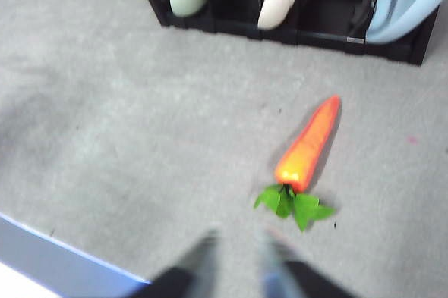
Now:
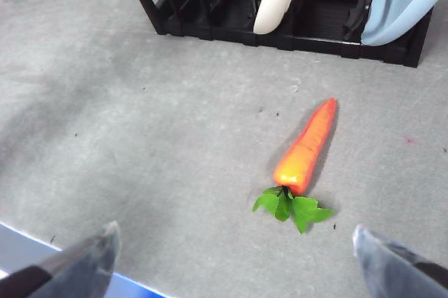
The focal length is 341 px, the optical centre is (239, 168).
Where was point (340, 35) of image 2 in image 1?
[345, 31]
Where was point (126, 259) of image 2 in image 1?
[126, 253]
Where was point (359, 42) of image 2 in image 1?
[364, 39]
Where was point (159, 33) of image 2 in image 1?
[162, 26]
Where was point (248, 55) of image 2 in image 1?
[252, 50]
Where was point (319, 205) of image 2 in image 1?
[320, 203]
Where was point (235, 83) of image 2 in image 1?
[237, 79]
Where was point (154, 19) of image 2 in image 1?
[158, 11]
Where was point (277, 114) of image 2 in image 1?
[280, 111]
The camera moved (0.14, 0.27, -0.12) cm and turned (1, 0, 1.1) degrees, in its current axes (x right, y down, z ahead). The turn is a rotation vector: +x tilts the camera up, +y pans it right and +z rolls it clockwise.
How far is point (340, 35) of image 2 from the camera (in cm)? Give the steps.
In image 1: (345, 31)
Lens distortion: small
Without the rotation = (345, 31) rotated by (-1, 0, -1.1) degrees = (342, 36)
Disparity in x = 342 - 340 = 2 px, too small to triangulate
Depth ≈ 47.3 cm
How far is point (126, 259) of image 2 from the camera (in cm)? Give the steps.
In image 1: (126, 253)
Lens distortion: small
Without the rotation = (126, 253) rotated by (-1, 0, -1.1) degrees = (127, 262)
Disparity in y = 262 - 259 = 3 px, too small to triangulate
Depth ≈ 40.0 cm
